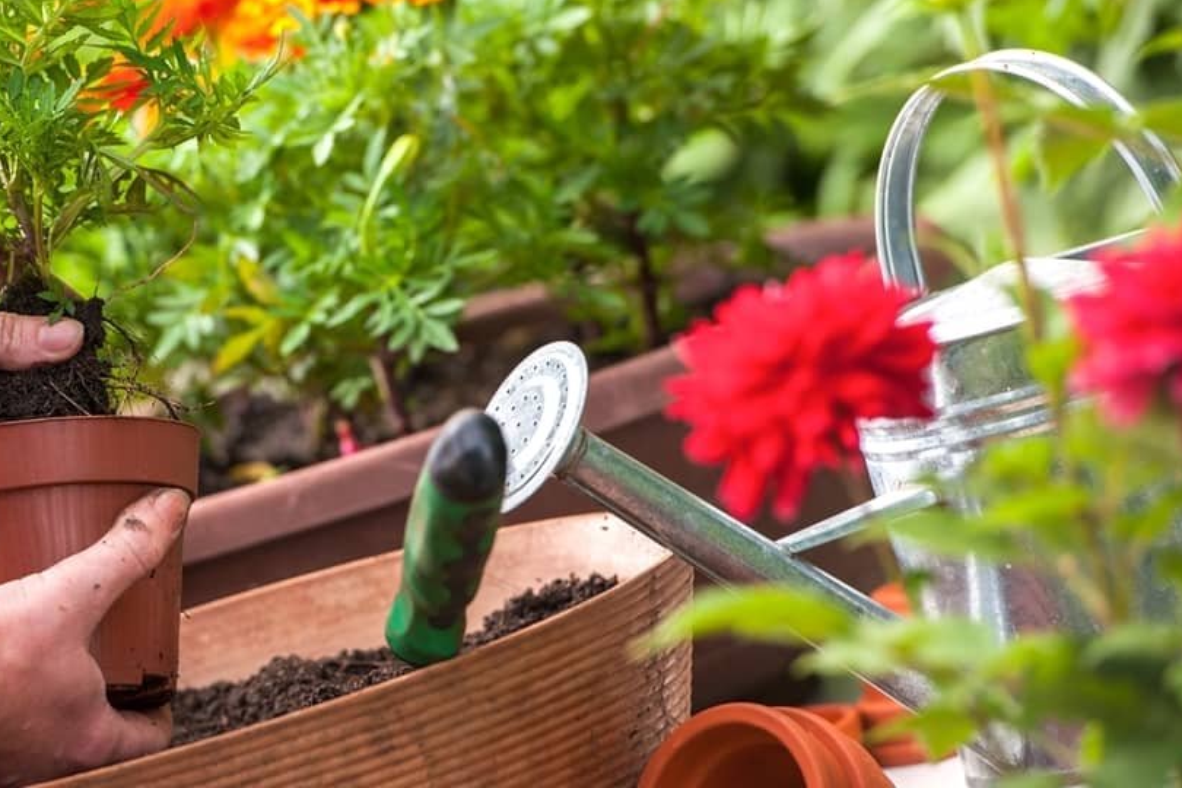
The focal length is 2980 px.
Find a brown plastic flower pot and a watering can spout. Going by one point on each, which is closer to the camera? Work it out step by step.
Brown plastic flower pot: pixel (43, 521), depth ~ 114.6 cm
Watering can spout: pixel (666, 501), depth ~ 103.4 cm
Compare the depths: 103.4 < 114.6
Closer to the camera: watering can spout
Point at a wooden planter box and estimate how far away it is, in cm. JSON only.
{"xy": [437, 707], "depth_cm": 103.5}
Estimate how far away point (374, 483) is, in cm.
136.8
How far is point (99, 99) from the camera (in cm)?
119.5
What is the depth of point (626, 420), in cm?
139.4
